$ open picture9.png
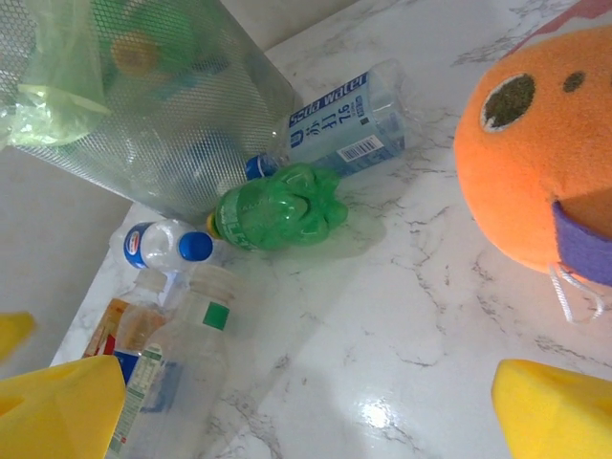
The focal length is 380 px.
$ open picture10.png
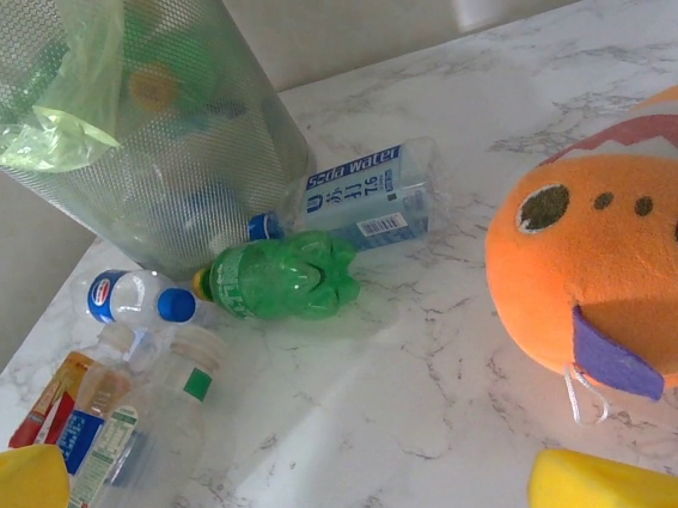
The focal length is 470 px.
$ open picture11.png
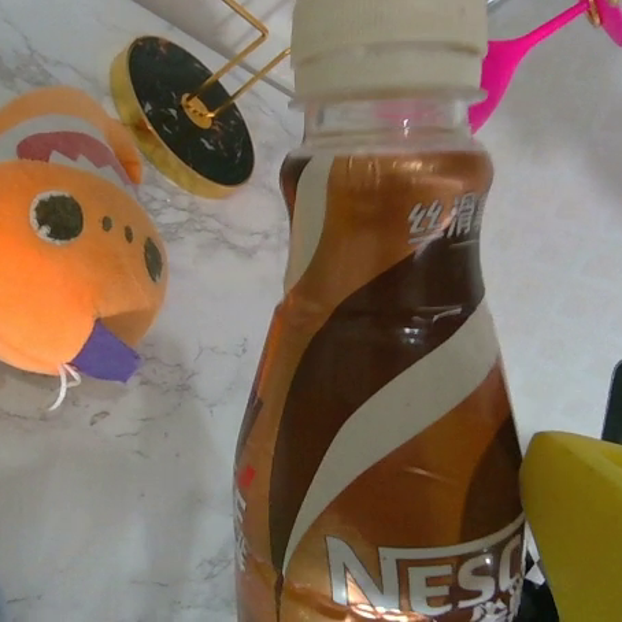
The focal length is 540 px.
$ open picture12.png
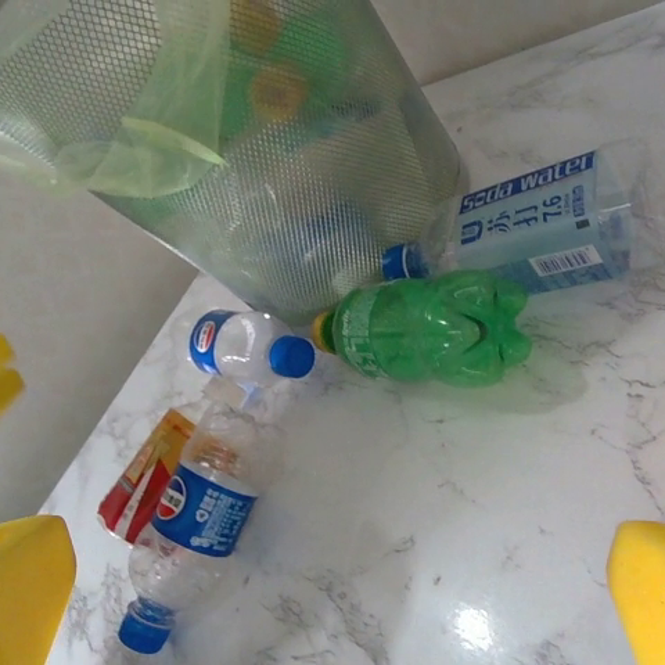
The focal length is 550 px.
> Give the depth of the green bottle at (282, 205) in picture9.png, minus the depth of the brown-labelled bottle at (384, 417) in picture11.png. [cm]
17.9cm.
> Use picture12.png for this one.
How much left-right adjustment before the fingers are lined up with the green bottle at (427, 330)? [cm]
Right: 4.3cm.
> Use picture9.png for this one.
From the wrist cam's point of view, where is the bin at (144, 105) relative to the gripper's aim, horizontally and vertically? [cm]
Left: 12.8cm, then up: 4.0cm.
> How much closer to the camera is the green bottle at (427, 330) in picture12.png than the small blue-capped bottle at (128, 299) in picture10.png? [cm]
15.4cm.
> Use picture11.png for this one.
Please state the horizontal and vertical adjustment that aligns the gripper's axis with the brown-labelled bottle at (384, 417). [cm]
Right: 2.2cm, then up: 1.2cm.
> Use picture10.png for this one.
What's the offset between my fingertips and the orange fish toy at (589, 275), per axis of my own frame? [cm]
Right: 10.5cm, then up: 0.6cm, then forward: 8.8cm.
